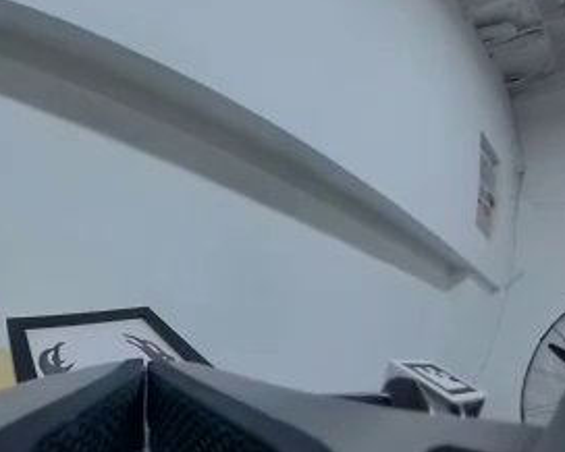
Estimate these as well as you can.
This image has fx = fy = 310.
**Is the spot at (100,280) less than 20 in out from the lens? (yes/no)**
No.

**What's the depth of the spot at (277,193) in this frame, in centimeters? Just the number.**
102.4

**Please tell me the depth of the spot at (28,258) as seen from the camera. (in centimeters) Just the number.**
55.4

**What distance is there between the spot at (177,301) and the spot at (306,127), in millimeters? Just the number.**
598

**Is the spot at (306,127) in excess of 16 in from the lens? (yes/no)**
Yes.

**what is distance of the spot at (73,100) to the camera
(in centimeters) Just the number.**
59.8

